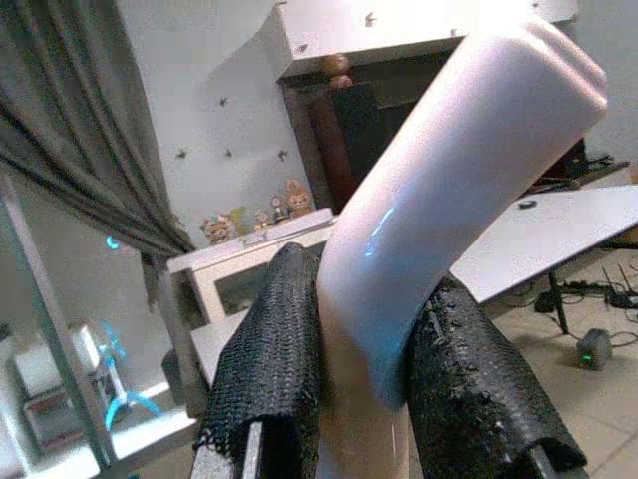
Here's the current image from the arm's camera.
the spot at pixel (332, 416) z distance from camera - 8 cm
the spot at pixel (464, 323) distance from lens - 7 cm
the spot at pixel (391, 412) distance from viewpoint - 8 cm
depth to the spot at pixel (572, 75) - 6 cm
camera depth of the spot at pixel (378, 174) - 7 cm
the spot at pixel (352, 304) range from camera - 7 cm
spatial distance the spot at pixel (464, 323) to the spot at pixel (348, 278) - 2 cm
